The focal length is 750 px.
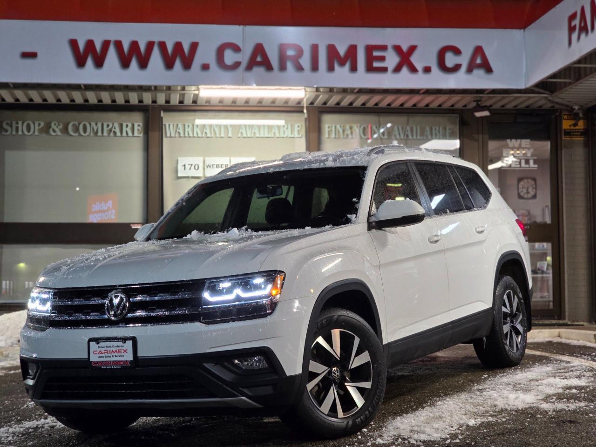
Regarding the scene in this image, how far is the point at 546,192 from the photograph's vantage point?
1249 cm

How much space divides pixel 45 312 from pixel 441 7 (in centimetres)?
804

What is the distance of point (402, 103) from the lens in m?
12.0

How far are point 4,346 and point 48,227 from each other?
3.00m

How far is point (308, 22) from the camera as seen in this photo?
34.1 feet

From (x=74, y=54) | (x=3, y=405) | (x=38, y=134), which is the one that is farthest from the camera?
(x=38, y=134)

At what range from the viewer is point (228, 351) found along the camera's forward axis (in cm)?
406

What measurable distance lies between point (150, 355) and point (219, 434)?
3.46 ft

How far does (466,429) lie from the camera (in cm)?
474

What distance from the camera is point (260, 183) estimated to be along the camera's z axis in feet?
19.1

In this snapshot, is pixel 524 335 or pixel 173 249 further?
pixel 524 335

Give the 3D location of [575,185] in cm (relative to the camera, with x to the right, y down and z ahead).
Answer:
(458, -63, 1240)

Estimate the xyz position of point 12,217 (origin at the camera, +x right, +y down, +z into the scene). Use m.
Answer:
(-4.38, -0.10, 11.57)

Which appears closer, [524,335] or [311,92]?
[524,335]

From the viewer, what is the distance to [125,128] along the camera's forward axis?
11.8m

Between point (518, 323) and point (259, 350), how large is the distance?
12.4ft

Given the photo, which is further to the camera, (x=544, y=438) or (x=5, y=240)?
(x=5, y=240)

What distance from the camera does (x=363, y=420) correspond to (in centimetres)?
468

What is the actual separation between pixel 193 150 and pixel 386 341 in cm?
749

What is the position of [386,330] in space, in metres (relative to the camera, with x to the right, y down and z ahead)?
(0.59, 0.72, 5.05)

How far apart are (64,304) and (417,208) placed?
234 cm

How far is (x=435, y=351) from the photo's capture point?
5758mm

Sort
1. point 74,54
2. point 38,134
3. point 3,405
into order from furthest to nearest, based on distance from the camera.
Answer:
1. point 38,134
2. point 74,54
3. point 3,405
